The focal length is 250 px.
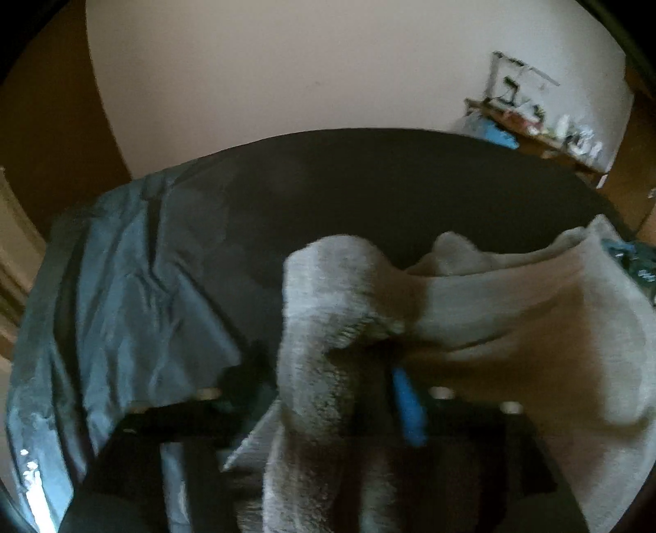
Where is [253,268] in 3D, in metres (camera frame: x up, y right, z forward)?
(0.013, -0.069, 0.227)

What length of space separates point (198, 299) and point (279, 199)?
0.477ft

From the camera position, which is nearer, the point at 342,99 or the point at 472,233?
the point at 472,233

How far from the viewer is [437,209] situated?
0.257 meters

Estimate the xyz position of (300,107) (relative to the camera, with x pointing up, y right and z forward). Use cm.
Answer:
(95.4, -14.6, 112.4)

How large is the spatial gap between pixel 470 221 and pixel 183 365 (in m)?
0.319

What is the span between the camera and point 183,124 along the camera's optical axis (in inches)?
42.02

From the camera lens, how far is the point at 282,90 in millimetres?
1030

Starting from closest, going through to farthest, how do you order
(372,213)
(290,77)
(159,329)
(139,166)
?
(159,329), (372,213), (290,77), (139,166)

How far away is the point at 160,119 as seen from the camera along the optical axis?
993mm

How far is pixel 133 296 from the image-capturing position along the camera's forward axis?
0.705 feet

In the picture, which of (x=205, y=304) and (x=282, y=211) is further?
(x=282, y=211)

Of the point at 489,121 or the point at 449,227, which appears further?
the point at 489,121

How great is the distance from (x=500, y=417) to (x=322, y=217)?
0.238 m

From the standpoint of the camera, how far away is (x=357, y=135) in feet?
1.193

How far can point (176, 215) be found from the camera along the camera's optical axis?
0.278 meters

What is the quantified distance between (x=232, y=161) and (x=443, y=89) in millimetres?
1438

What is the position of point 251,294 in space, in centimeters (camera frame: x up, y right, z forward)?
(-1.0, -6.6, 21.2)

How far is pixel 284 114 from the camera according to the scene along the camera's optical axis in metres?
1.152

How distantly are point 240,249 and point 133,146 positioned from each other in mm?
1642

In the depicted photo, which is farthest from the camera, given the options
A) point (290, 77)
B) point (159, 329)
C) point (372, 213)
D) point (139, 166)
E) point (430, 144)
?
point (139, 166)

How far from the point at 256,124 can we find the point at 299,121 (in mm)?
243

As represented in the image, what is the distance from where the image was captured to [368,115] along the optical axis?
47.10 inches
